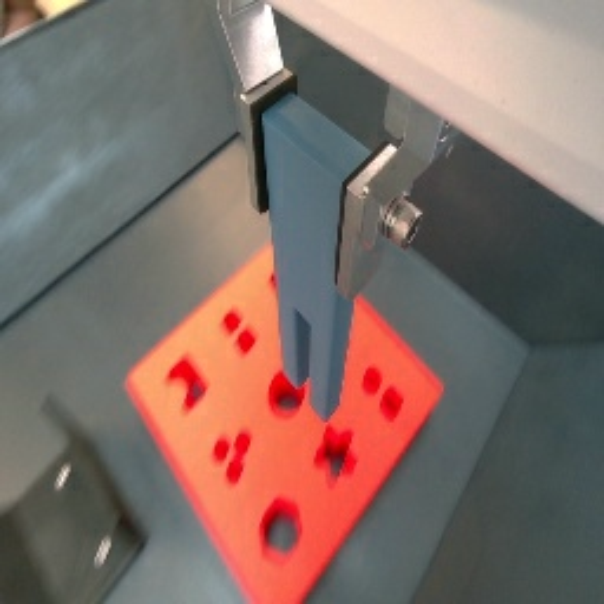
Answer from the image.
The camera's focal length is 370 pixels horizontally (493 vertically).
Query: At what distance from the camera does the spot at (232, 201) appear (inches)? Reply in plain English.
Result: Roughly 21.5 in.
Query: What's the range from the camera to the spot at (64, 83) (inches)? Reply in plain English.
Result: 19.2 in, roughly.
Query: Check the photo: how much farther is the spot at (81, 246) than the spot at (251, 574) (inches)? Reply in plain English.
Result: 7.6 in farther.
Query: I'd like to know the distance between the spot at (81, 246) and the spot at (251, 574). Measure in inches. Reply in plain English.
Result: It's about 15.3 in.
Query: At what distance from the camera does the spot at (41, 357) appear (inches)? Reply in plain English.
Result: About 17.2 in from the camera.
